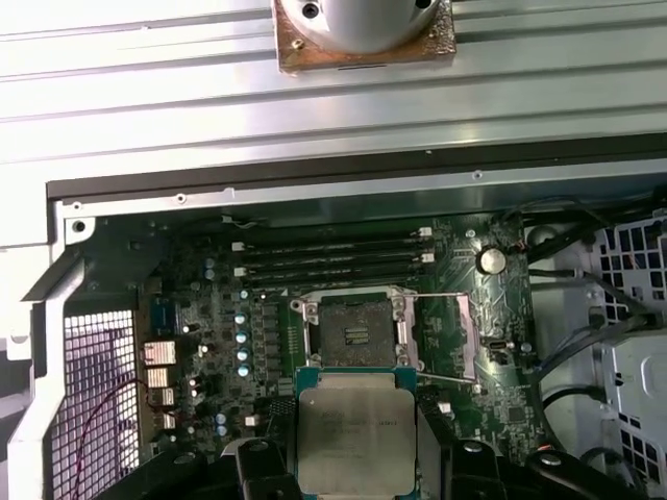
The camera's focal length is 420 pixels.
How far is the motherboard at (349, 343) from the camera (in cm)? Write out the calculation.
Physical size ~ 30.3 cm
Edges: (143, 351), (533, 336)
Size in pixels = sqrt((533 - 143)**2 + (351 - 336)**2) = 390 px
Distance = focal length * physical size / size in pixels = 420 * 30.3 / 390 = 32.6 cm
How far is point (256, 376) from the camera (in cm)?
33.1
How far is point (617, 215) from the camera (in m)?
0.323
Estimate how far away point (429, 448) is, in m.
0.125
